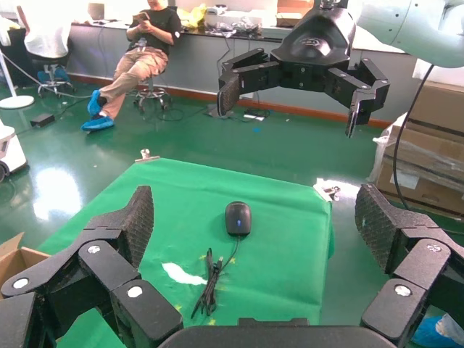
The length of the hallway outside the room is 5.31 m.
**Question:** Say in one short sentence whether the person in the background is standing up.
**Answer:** No, the person is sitting.

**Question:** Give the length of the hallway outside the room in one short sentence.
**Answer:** The hallway outside the room is 5.31 m long.

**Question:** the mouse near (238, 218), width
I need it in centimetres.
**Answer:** 6

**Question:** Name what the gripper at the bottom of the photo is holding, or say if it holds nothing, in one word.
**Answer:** Nothing

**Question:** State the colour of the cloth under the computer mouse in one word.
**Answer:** Green

